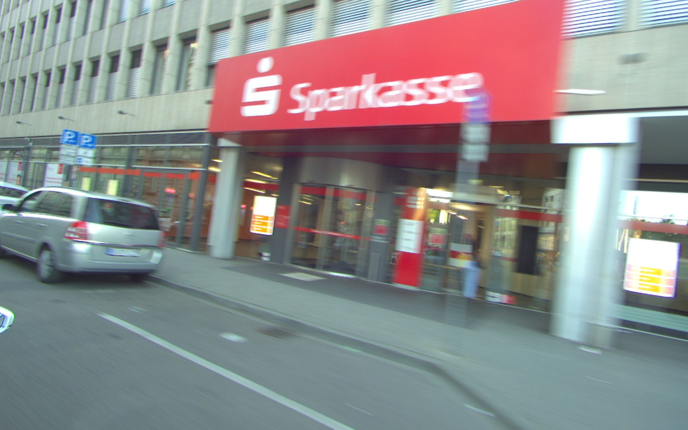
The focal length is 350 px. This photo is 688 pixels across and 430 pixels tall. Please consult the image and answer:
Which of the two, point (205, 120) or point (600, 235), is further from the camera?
point (205, 120)

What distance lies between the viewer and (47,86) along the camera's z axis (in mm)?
19295

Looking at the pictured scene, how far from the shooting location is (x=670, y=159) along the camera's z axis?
25.7 ft

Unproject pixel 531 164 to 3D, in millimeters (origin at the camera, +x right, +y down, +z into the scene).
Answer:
(4263, -1327, 8092)

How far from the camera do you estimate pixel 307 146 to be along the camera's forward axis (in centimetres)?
943

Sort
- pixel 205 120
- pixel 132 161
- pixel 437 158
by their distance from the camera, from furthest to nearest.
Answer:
1. pixel 132 161
2. pixel 205 120
3. pixel 437 158

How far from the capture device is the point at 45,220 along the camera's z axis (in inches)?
241

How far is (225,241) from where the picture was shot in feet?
36.3

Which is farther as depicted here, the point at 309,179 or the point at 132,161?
the point at 132,161

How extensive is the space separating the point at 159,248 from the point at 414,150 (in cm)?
590

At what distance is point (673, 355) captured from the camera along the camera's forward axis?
239 inches

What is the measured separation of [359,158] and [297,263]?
457cm

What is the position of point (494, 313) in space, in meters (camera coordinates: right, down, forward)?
(3.38, 1.93, 8.02)

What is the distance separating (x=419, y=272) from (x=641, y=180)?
5660 millimetres

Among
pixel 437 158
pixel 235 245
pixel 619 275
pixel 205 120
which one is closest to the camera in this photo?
pixel 619 275

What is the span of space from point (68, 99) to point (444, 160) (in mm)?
18833

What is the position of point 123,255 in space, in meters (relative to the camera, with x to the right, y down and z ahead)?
(-3.89, 0.53, 6.21)

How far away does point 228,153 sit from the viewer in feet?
36.9

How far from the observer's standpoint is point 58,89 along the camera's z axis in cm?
1826

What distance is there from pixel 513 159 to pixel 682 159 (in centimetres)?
358

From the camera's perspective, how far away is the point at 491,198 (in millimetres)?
9673

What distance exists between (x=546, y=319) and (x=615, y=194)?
3170mm

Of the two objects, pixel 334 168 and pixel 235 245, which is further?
pixel 235 245
